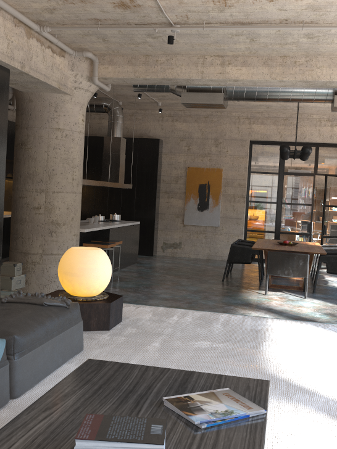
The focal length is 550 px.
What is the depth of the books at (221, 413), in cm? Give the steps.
Opposite edges: (163, 399), (265, 413)
True size ≈ 40.8 cm
Apparent size = sqrt((265 - 163)^2 + (413 - 399)^2) = 103 px
Depth = focal length * true size / apparent size = 550 * 40.8 / 103 = 217.9 cm
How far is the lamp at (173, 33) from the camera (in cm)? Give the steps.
Opposite edges: (177, 24), (169, 44)
True size ≈ 25.7 cm
Apparent size = sqrt((177 - 169)^2 + (44 - 24)^2) = 22 px
Depth = focal length * true size / apparent size = 550 * 25.7 / 22 = 642.5 cm
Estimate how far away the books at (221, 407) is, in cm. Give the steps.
Opposite edges: (163, 397), (266, 412)
True size ≈ 41.1 cm
Apparent size = sqrt((266 - 163)^2 + (412 - 397)^2) = 104 px
Depth = focal length * true size / apparent size = 550 * 41.1 / 104 = 217.4 cm
